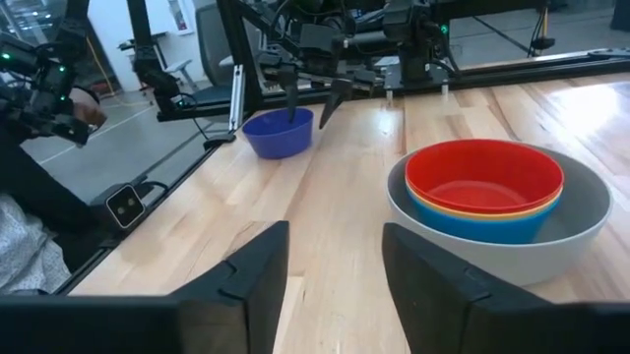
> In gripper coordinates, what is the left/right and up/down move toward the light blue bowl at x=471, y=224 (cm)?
The gripper should go 10.3 centimetres to the right and 5.5 centimetres down.
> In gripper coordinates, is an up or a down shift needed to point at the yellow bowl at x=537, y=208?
In the gripper's frame, pointing straight at the yellow bowl at x=537, y=208 requires the gripper to move down.
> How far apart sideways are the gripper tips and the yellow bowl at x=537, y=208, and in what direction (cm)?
Probably 14.7 centimetres to the right.
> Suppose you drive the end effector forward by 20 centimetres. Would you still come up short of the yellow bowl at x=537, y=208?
No
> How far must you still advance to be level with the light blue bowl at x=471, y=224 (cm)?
Still 10.6 centimetres.
